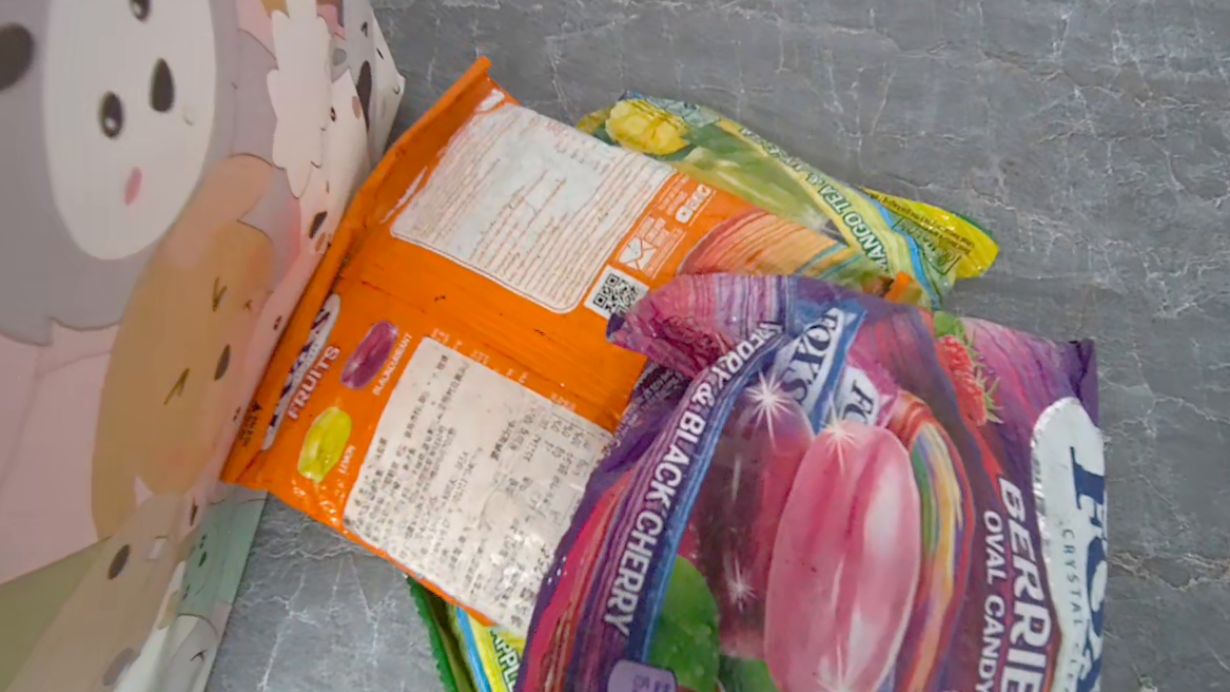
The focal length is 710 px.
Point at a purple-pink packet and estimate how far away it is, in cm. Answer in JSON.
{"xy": [814, 590], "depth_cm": 13.4}
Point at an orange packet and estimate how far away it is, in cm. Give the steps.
Position in the image: (474, 315)
Edge pixels: (404, 572), (640, 154)
Apparent span = √((640 − 404)² + (572 − 154)²) = 480 px
True span ≈ 11.7 cm
Distance = focal length × true span ÷ apparent span = 710 × 11.7 ÷ 480 = 17.3 cm
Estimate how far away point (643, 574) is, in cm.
13.1
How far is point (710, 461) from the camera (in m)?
0.133
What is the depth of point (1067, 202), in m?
0.264
